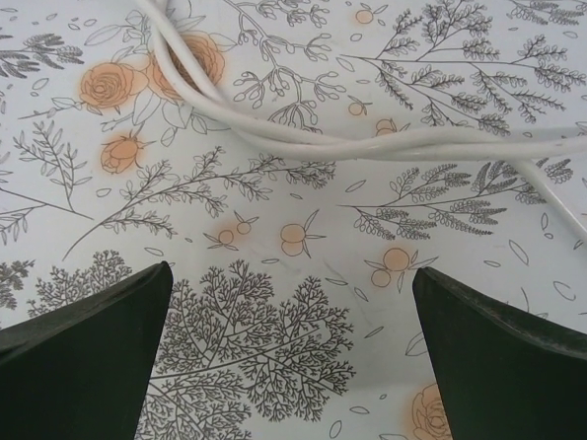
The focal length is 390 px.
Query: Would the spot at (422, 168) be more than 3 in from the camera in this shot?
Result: yes
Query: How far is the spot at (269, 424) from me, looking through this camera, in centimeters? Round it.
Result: 16
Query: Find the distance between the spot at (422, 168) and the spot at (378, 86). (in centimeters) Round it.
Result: 5
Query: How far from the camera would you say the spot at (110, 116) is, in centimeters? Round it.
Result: 19
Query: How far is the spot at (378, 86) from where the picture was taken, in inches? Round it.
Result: 8
